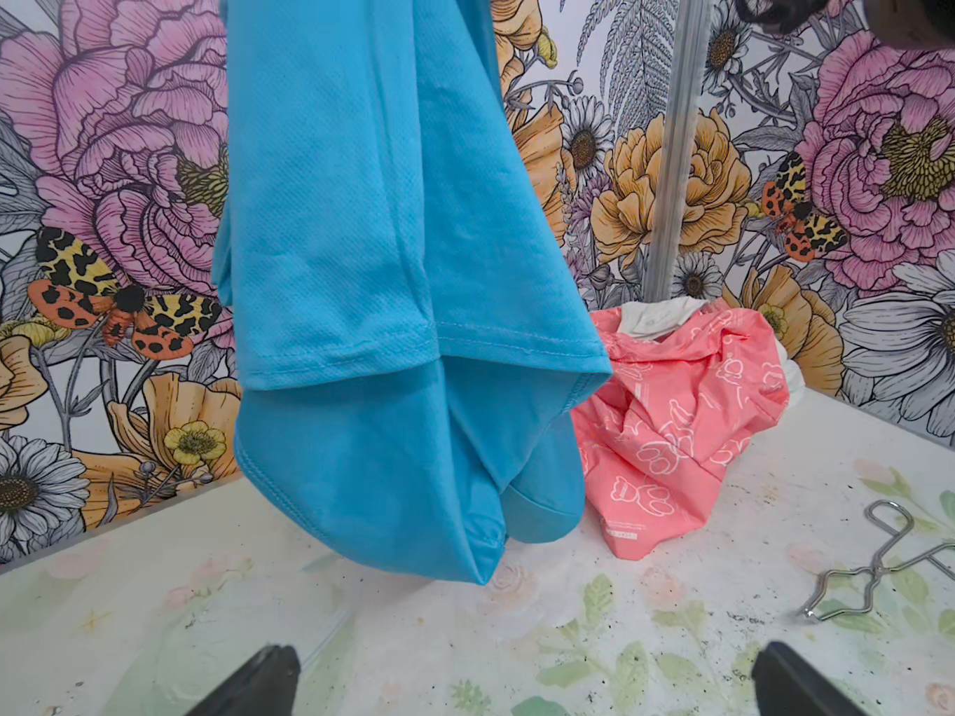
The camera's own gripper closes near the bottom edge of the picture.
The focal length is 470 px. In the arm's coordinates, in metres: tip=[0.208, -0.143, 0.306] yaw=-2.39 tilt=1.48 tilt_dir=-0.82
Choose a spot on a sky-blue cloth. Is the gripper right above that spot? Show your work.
Sky-blue cloth: at (340, 220)
Going straight down, the gripper lands: below the picture
Error right in the picture ≈ -0.072 m
Error up in the picture ≈ 0.147 m
Picture right, in the arm's axes = (cos(yaw), sin(yaw)) = (cos(-2.39), sin(-2.39)) = (-0.731, -0.683)
Picture up, in the arm's axes = (-sin(yaw), cos(yaw)) = (0.683, -0.731)
Move = error right × picture right + error up × picture up = -0.072 × (-0.731, -0.683) + 0.147 × (0.683, -0.731) = (0.153, -0.058) m
New position = tip + move = (0.208, -0.143) + (0.153, -0.058) = (0.361, -0.201) m
Distance to move = √(0.153² + (-0.058)²) = 0.164 m
Lined up (within 0.02 m)? 0.164 ≥ 0.02, so no
